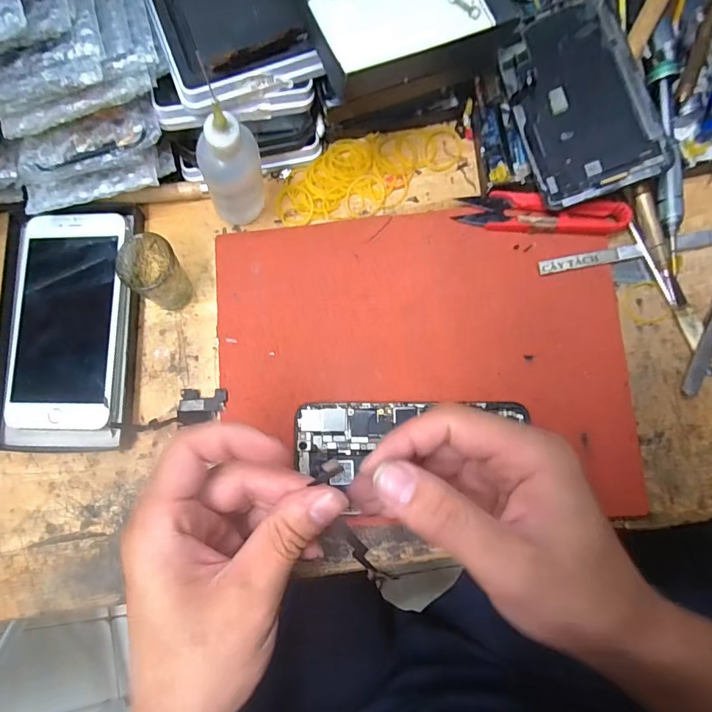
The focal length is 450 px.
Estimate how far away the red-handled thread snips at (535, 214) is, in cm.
28.6
